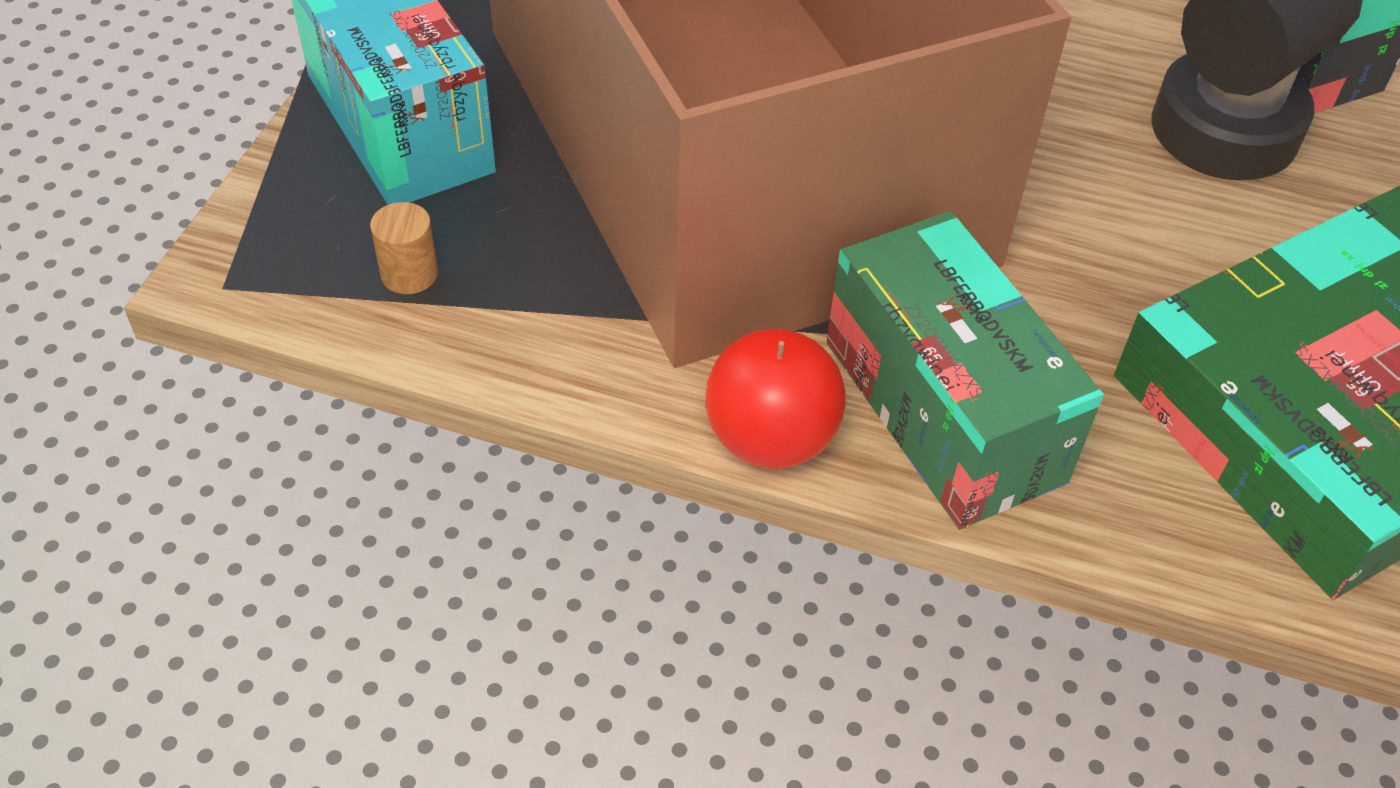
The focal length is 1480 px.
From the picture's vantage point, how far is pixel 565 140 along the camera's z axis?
2.793 ft

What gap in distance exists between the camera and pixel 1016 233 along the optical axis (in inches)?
33.38

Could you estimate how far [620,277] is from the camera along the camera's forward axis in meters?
0.817

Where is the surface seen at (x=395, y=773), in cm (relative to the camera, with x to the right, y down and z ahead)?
(-30.8, 38.4, 150.1)

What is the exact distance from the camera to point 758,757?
152.4cm

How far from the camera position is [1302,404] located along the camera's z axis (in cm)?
70.8

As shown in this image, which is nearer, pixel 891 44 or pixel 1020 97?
pixel 1020 97

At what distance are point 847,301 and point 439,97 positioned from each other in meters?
0.250

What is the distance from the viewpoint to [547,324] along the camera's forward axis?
79.4cm

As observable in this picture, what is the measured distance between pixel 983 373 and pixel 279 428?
1.253 meters

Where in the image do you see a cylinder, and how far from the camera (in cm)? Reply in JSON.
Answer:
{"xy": [404, 247], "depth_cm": 77.7}

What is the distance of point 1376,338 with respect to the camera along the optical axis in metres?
0.736

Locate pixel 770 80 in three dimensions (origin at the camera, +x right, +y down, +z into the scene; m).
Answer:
(0.044, -0.195, 0.920)

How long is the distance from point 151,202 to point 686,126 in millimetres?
1539

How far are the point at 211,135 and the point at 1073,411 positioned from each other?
1.683 meters

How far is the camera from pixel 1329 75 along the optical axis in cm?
89.5

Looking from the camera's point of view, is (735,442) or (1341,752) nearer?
(735,442)

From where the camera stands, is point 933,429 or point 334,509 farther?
point 334,509
